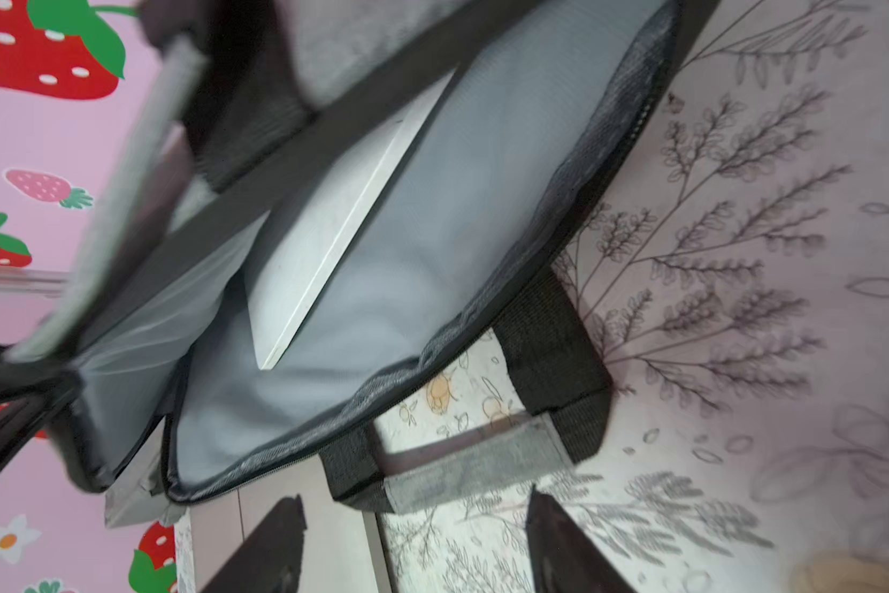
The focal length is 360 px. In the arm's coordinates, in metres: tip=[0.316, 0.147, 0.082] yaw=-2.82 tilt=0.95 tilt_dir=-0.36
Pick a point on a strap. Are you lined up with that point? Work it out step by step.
Strap: at (496, 456)
Where the gripper would land if it went straight down: (546, 463)
Error right in the image: about -0.023 m
Error up in the image: about -0.002 m
Image right, in the arm's axes = (cos(yaw), sin(yaw)) = (cos(-2.82), sin(-2.82)) = (-0.949, -0.316)
Image up, in the arm's axes = (-sin(yaw), cos(yaw)) = (0.316, -0.949)
Move = error right * image right + error up * image up = -0.023 * (-0.949, -0.316) + (-0.002) * (0.316, -0.949) = (0.021, 0.009) m
Goal = tip + move = (0.316, 0.147) + (0.021, 0.009) = (0.337, 0.156) m
Distance to move = sqrt(0.021^2 + 0.009^2) = 0.023 m
Lined up (within 0.02 m)? 0.023 >= 0.02, so no
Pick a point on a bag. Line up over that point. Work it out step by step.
Bag: at (278, 83)
Where the gripper would land if it went straight down: (546, 463)
Error right in the image: about 0.004 m
Error up in the image: about 0.090 m
Image right, in the arm's axes = (cos(yaw), sin(yaw)) = (cos(-2.82), sin(-2.82)) = (-0.949, -0.316)
Image up, in the arm's axes = (-sin(yaw), cos(yaw)) = (0.316, -0.949)
Move = error right * image right + error up * image up = 0.004 * (-0.949, -0.316) + 0.090 * (0.316, -0.949) = (0.025, -0.087) m
Goal = tip + move = (0.316, 0.147) + (0.025, -0.087) = (0.341, 0.060) m
Distance to move = sqrt(0.025^2 + (-0.087)^2) = 0.091 m
Already lined up (within 0.02 m)? 0.091 >= 0.02, so no
